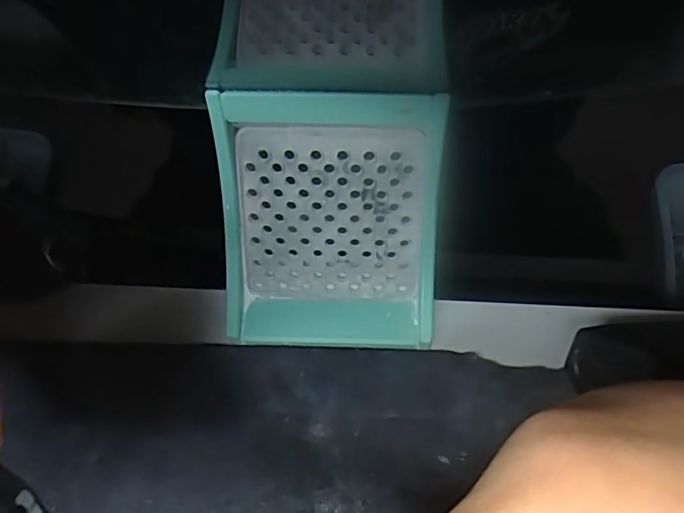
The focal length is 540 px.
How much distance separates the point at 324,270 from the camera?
201mm

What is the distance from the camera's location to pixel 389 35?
0.183 metres

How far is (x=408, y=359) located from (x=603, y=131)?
42.0cm

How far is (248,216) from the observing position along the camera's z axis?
0.193m

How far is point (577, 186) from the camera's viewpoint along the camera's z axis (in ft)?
1.757

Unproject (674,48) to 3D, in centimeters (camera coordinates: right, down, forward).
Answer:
(17.4, -10.9, 28.5)

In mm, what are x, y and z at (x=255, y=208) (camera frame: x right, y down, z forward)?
(-31, -17, 192)

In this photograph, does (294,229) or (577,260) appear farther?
(577,260)

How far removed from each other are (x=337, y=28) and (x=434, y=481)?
0.155m

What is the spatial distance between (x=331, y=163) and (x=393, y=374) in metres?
0.078

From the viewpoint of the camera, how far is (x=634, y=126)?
0.498 meters

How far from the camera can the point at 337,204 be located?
19.0 cm

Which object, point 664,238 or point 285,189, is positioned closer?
point 285,189

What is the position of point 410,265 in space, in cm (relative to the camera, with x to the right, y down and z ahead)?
(2.5, 0.3, 20.0)

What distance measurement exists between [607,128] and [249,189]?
445mm

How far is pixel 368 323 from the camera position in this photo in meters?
0.203

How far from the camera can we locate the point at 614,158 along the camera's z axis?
51.4 centimetres

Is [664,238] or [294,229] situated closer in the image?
[294,229]

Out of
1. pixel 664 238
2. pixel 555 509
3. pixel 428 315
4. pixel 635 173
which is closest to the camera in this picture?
pixel 555 509

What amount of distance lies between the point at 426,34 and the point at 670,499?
15.2 centimetres

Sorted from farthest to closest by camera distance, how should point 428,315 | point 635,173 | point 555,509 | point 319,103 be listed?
point 635,173, point 428,315, point 319,103, point 555,509

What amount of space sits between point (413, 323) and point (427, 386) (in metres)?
0.023

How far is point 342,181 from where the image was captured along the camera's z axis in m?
0.187
